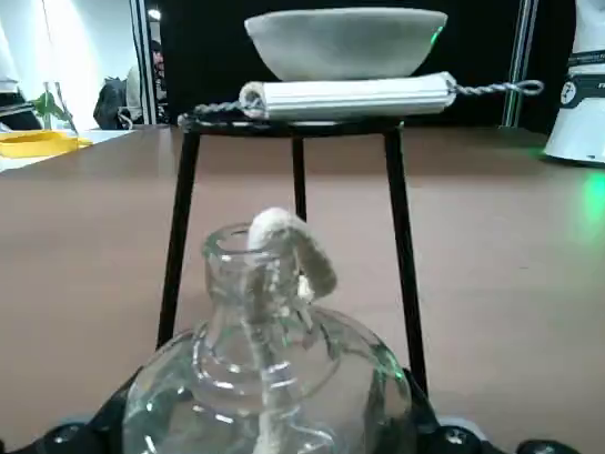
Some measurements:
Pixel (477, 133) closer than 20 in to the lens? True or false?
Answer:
false
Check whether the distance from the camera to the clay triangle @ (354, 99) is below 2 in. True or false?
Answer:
false
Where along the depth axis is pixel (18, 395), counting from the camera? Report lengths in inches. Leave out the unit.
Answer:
7.7
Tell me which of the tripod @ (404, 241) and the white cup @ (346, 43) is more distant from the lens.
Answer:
tripod
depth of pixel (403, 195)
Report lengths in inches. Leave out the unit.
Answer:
5.7
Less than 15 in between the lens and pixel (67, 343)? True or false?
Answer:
true
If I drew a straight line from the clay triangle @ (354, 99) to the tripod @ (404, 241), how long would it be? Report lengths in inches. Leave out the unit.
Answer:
2.0
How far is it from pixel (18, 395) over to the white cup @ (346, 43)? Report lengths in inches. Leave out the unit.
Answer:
8.2
